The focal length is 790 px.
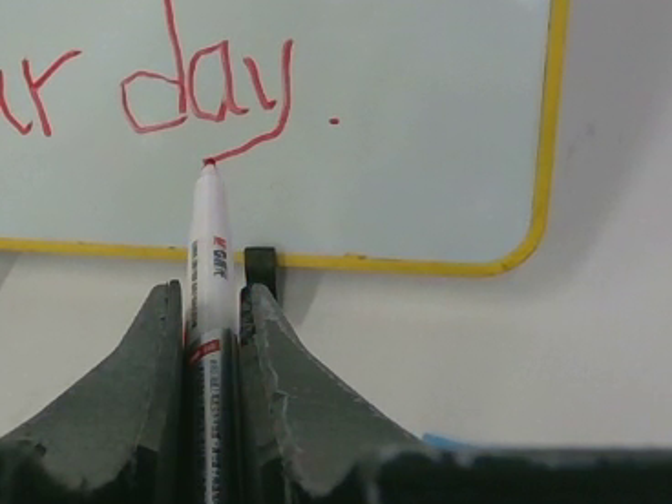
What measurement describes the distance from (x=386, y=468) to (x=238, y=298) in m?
0.111

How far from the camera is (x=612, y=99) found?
400mm

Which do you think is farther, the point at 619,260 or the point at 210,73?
the point at 619,260

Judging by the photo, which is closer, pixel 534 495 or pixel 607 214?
pixel 534 495

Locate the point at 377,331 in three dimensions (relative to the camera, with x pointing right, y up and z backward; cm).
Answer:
(1.6, -3.4, -34.7)

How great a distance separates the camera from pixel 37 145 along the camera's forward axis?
12.75 inches

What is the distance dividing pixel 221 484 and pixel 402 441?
2.9 centimetres

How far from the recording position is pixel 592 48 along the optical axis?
417 mm

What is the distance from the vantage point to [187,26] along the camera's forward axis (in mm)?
297

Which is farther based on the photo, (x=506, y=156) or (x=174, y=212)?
(x=174, y=212)

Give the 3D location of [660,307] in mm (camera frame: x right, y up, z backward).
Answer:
(130, -22, -346)

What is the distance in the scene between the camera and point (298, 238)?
32.5cm

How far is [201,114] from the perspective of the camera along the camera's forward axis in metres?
0.310

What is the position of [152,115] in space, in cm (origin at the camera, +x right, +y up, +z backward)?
(-7.5, 5.5, -31.3)

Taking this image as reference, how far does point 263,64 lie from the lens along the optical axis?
0.299 metres

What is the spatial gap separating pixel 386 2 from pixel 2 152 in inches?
6.88

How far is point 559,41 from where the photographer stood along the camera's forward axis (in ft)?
0.927

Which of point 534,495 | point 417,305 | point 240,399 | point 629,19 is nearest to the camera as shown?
point 534,495

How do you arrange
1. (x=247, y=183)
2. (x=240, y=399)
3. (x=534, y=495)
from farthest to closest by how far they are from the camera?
1. (x=247, y=183)
2. (x=240, y=399)
3. (x=534, y=495)

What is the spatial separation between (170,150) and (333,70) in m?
0.075

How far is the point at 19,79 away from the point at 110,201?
64 mm

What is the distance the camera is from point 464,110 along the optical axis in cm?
29.7

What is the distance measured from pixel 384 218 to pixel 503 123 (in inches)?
2.25
